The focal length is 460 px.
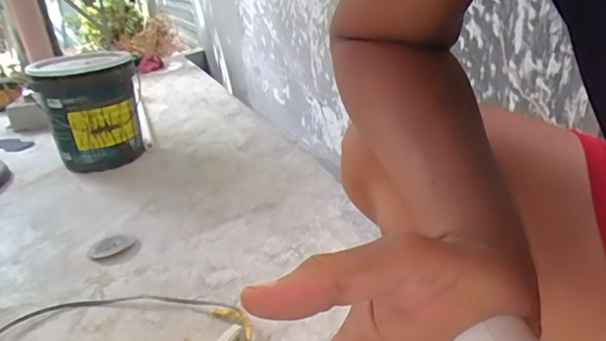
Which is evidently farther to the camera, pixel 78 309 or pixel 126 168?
pixel 126 168

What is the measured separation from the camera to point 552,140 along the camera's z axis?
1.222 ft

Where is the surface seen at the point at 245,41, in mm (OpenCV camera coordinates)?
(-311, -701, 2503)

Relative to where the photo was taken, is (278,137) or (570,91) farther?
(278,137)

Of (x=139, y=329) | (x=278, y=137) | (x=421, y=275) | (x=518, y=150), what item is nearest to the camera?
(x=421, y=275)

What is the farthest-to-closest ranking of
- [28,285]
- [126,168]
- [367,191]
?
[126,168] > [28,285] > [367,191]

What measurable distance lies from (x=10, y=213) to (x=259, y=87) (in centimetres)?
140.7

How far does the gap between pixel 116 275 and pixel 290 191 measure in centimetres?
47.9

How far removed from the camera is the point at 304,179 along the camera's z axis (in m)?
1.27

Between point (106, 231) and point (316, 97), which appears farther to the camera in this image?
point (316, 97)

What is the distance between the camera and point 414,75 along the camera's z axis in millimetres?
327

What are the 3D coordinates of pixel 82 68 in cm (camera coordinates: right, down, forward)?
(-62.9, -29.1, 130.9)

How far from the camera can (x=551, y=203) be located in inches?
14.42

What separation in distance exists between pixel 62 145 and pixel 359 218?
92.2 cm

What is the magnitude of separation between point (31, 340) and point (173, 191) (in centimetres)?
56.1

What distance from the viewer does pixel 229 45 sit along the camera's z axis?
9.256 feet

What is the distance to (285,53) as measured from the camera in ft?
6.45

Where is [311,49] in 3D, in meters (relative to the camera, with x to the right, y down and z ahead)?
(0.031, -0.459, 1.742)

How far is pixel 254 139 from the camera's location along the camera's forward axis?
1586mm

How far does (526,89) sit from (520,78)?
0.02m

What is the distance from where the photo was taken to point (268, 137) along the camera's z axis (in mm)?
1620

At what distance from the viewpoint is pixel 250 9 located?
2269 millimetres

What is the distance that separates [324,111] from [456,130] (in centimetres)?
149.4
